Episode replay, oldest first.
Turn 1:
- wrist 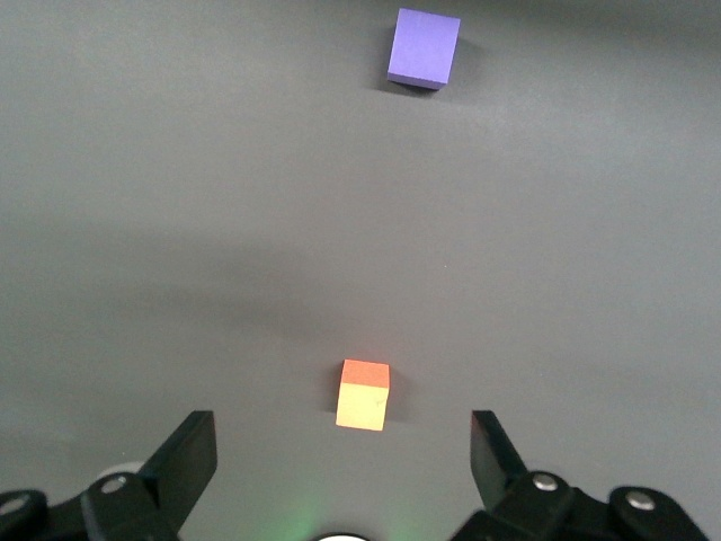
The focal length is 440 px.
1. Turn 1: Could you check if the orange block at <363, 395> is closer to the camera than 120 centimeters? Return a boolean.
True
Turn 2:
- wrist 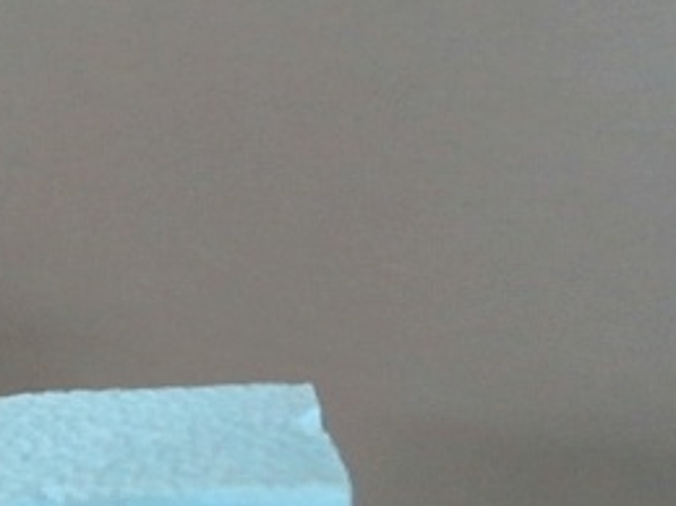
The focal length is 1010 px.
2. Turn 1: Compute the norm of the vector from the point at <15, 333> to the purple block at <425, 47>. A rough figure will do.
65 centimeters.
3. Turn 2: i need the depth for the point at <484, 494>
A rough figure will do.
44 centimeters.
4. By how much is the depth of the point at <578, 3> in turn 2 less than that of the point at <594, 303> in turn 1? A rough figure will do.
15 centimeters.
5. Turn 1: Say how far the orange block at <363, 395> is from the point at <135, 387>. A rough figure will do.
33 centimeters.
